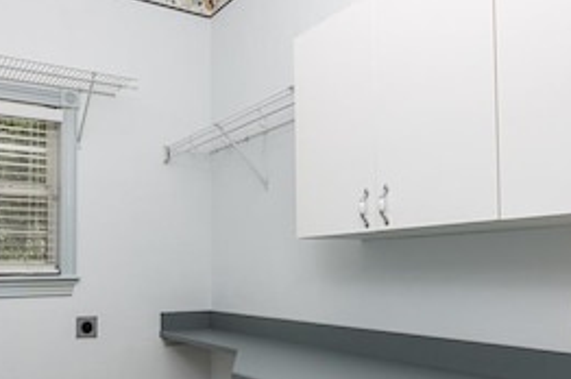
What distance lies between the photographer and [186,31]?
3.22 m

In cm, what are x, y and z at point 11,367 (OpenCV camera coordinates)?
(-133, 86, 230)

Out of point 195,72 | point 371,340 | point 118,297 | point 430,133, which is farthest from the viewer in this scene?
point 195,72

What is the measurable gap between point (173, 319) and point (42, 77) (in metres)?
1.45

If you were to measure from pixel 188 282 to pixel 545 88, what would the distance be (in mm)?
2087

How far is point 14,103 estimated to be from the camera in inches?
98.5

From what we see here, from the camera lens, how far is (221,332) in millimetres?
2904

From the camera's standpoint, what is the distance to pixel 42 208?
101 inches

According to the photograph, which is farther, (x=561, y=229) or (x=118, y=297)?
(x=118, y=297)

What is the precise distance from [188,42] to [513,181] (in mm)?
2241

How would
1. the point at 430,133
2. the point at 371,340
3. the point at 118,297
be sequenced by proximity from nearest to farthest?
1. the point at 430,133
2. the point at 371,340
3. the point at 118,297

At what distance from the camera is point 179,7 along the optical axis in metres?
3.21

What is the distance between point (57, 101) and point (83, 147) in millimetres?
262

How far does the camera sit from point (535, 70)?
4.85 ft

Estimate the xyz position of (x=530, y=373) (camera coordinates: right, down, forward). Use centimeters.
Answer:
(70, 57, 173)

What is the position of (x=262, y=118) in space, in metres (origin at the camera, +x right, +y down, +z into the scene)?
(-0.14, -0.32, 2.63)

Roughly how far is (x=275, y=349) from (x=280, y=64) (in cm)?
140

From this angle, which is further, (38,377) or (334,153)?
(38,377)

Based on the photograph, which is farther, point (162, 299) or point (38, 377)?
point (162, 299)

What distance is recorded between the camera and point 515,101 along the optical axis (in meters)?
1.51

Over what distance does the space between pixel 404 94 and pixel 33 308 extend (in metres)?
1.91

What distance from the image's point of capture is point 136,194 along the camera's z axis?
9.40ft

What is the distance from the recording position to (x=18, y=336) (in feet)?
7.68
